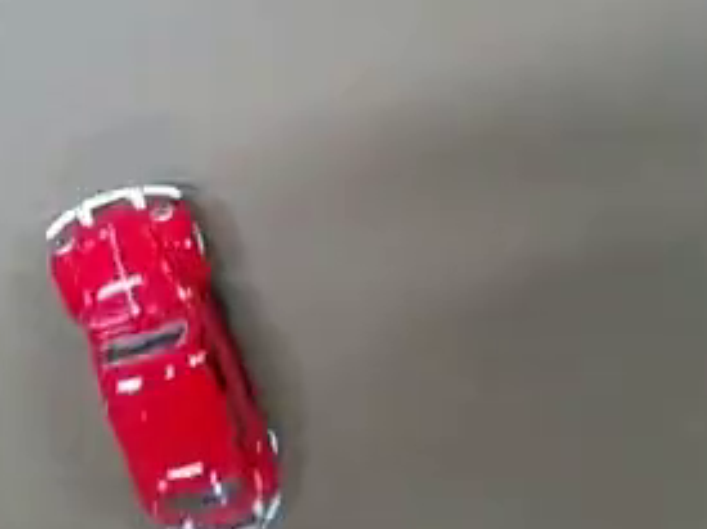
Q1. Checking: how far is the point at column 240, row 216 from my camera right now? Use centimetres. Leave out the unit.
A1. 30.8

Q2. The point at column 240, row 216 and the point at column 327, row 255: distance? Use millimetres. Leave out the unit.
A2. 30

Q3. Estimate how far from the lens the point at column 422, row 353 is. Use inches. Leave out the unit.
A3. 12.6

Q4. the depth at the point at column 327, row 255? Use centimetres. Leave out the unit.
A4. 31.2

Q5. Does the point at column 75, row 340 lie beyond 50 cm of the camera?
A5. Nope

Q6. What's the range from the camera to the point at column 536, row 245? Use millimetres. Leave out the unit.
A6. 315

